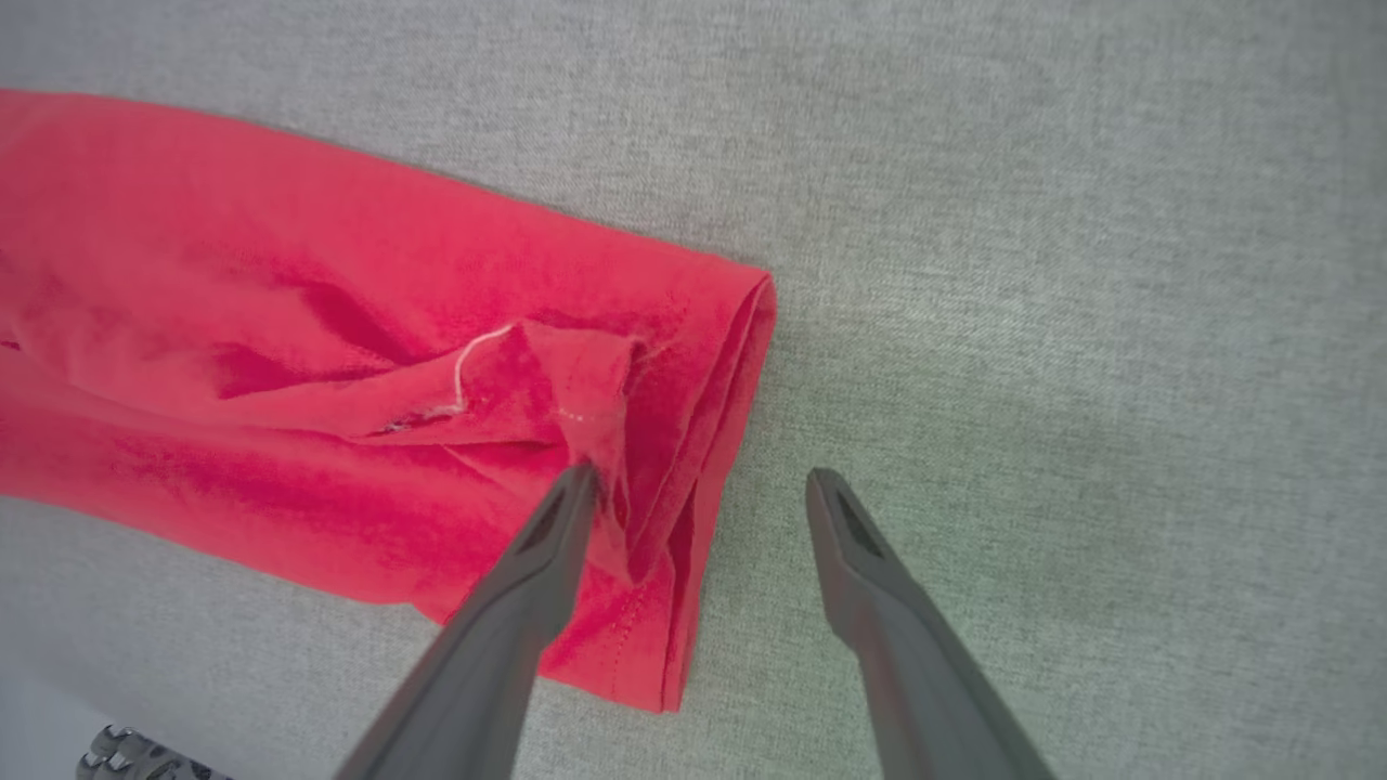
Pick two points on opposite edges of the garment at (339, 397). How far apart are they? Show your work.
Actual size ≈ 12.1 cm
Edge pixels: (287, 577), (406, 168)
Size in the image = √((406 − 287)² + (577 − 168)²) = 426 px
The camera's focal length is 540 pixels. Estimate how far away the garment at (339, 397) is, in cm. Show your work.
Distance from the camera = focal length × actual size / size in the image = 540 × 12.1 / 426 = 15.3 cm
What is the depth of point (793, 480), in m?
0.132
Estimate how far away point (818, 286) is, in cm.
13.0
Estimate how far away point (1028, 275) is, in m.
0.123
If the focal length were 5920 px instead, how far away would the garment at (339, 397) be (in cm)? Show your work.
Distance from the camera = focal length × actual size / size in the image = 5920 × 12.1 / 426 = 168.2 cm
